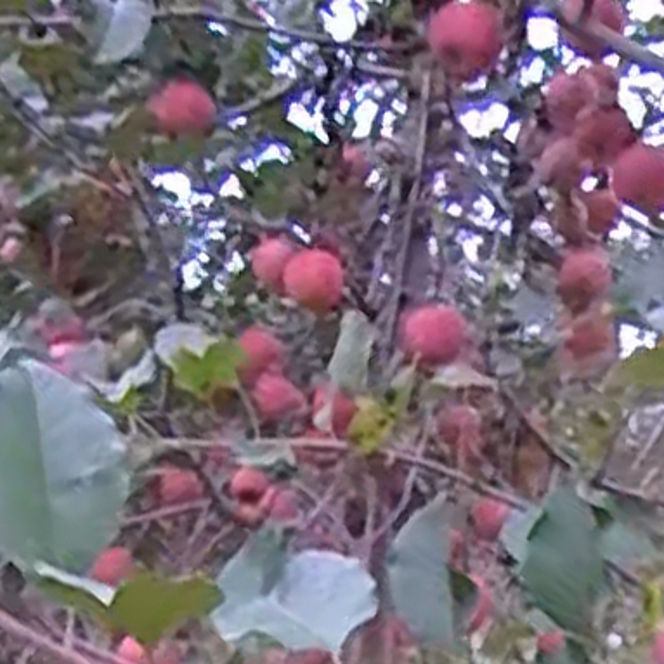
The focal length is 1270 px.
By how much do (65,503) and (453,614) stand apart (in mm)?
302

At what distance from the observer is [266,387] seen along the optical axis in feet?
7.131

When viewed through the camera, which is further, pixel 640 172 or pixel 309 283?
pixel 309 283

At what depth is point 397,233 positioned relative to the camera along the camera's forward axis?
221.2 cm

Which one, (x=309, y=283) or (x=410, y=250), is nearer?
(x=309, y=283)

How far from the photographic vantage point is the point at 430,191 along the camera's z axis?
221.5 cm

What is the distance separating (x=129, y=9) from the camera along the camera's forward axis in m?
1.041

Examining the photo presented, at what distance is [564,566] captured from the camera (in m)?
0.711

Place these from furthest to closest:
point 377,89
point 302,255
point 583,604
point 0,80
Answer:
point 377,89, point 302,255, point 0,80, point 583,604

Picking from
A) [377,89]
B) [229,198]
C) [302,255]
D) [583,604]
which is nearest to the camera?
[583,604]

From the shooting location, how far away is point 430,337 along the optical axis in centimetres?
181.0

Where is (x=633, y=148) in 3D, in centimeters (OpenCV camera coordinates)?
(39.1, -23.8, 161.5)

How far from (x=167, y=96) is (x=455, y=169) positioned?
51.8 cm

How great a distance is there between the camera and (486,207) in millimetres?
2218

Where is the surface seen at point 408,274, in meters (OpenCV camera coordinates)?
(0.134, -0.101, 2.224)

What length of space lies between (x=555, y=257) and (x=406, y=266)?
0.262 meters

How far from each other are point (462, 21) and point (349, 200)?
3.466 feet

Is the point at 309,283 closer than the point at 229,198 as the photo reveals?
Yes

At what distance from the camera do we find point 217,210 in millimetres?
2781

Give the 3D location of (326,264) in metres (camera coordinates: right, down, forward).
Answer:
(-0.008, -0.100, 1.870)

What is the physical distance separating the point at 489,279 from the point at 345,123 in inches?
14.81

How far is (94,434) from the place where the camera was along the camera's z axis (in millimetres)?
521

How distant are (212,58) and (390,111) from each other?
0.323 meters
